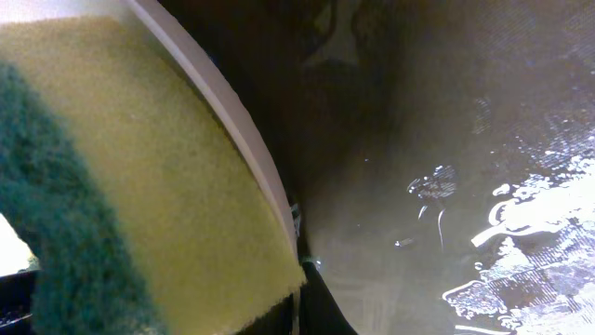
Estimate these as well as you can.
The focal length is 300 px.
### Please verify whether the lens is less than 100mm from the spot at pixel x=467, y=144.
Yes.

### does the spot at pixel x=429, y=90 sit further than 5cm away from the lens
Yes.

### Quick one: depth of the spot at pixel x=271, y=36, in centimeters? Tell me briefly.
Measured from the camera, the spot at pixel x=271, y=36 is 7.2cm away.

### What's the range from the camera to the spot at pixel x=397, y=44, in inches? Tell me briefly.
Measured from the camera, the spot at pixel x=397, y=44 is 2.6in away.

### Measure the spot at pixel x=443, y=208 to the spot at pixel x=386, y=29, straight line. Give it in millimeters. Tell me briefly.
The Euclidean distance from the spot at pixel x=443, y=208 to the spot at pixel x=386, y=29 measures 49mm.

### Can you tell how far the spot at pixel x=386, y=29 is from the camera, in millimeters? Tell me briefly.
From the viewpoint of this photo, the spot at pixel x=386, y=29 is 65mm away.

